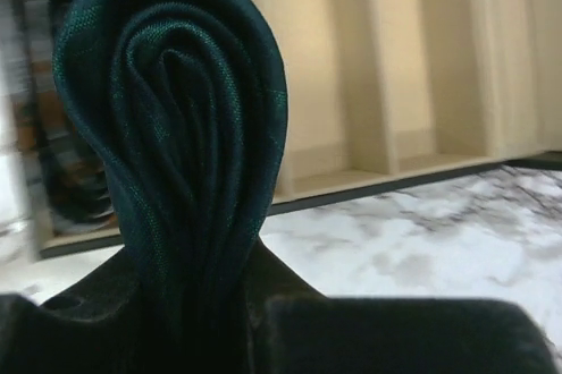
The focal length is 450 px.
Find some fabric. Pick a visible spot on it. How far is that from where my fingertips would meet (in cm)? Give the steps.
Where the fingertips would meet: at (204, 218), depth ≈ 14.9 cm
Fabric: at (170, 79), depth ≈ 8.1 cm
Forward = object depth − fingertip depth = 8.1 − 14.9 = -6.8 cm
Right of the fingertips ≈ -0.3 cm
Down from the fingertips ≈ -3.4 cm
Straight-line distance = √(forward² + right² + down²) = √((-6.8)² + (-0.3)² + (-3.4)²) = 7.6 cm
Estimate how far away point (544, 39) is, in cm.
23.0
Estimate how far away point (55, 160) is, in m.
0.183
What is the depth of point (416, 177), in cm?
23.4
